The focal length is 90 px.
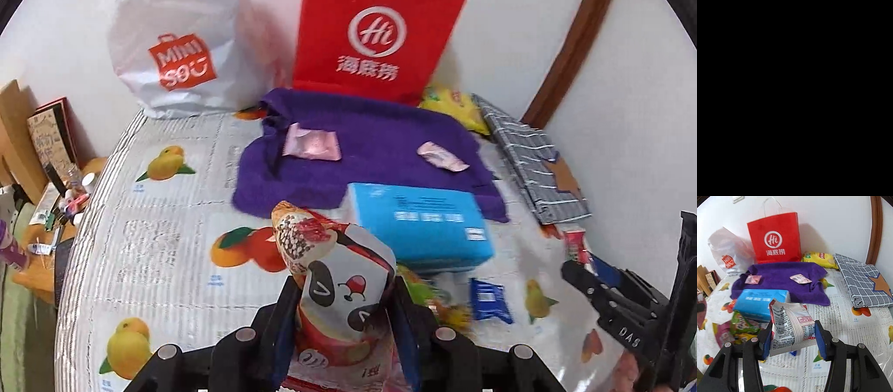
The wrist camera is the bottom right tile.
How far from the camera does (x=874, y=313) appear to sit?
0.228 metres

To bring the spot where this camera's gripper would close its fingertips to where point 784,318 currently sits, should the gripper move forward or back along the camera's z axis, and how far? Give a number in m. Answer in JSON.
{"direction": "back", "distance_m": 0.028}

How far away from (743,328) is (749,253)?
0.422 m

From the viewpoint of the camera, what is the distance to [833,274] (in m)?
0.389

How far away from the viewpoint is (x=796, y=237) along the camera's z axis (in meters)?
0.337

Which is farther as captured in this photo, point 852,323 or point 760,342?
point 852,323

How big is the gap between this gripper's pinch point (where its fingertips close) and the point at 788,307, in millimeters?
30

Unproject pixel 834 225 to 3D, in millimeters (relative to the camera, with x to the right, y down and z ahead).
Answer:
(213, -375, 373)

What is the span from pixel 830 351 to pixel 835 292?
0.277m

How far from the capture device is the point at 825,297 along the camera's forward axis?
277 mm

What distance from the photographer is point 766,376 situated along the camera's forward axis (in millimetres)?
142

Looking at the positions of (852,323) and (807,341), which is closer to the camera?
(807,341)

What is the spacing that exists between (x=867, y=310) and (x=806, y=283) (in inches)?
9.62

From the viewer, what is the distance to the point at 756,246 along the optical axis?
1.264 ft

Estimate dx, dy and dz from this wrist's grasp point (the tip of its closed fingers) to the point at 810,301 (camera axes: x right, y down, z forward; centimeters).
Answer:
(4.7, -2.0, 15.2)

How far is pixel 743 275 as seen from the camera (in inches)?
14.74

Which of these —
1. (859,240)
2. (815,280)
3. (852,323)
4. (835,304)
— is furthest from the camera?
(859,240)

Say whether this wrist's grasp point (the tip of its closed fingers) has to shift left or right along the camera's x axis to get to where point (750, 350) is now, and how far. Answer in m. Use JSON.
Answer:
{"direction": "left", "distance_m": 0.035}

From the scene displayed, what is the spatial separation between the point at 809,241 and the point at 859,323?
1.533 ft

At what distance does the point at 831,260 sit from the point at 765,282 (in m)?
0.335

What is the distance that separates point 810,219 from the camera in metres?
0.371

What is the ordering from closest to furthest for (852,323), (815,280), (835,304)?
(852,323) → (835,304) → (815,280)

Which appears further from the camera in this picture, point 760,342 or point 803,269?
point 803,269

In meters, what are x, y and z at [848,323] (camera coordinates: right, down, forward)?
(0.153, 0.082, 0.221)

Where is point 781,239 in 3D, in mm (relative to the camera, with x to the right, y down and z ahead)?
(-56, -238, 351)

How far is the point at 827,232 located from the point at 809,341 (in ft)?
1.734

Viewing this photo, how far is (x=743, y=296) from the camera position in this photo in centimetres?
24.7
